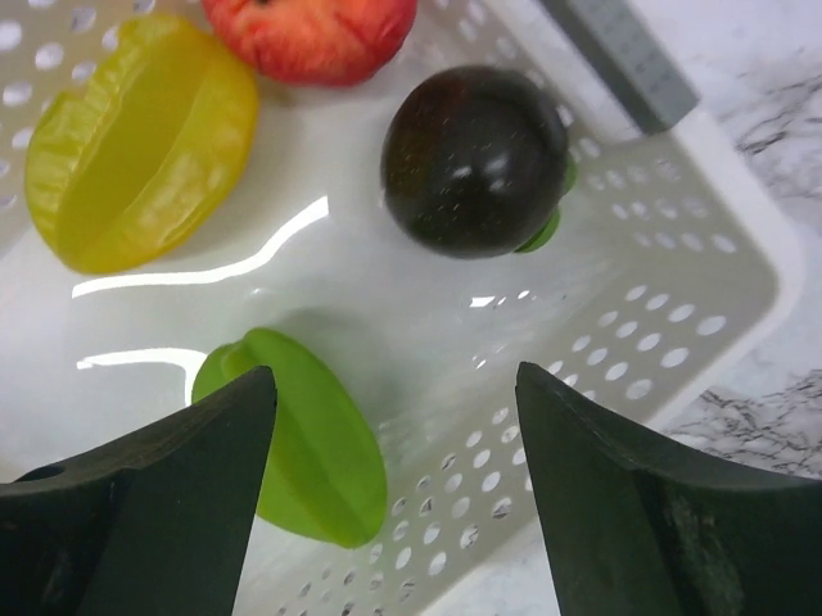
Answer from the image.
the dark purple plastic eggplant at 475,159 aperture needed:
6 centimeters.
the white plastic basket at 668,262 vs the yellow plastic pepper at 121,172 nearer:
The yellow plastic pepper.
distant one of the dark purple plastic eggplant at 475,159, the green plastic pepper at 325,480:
The green plastic pepper.
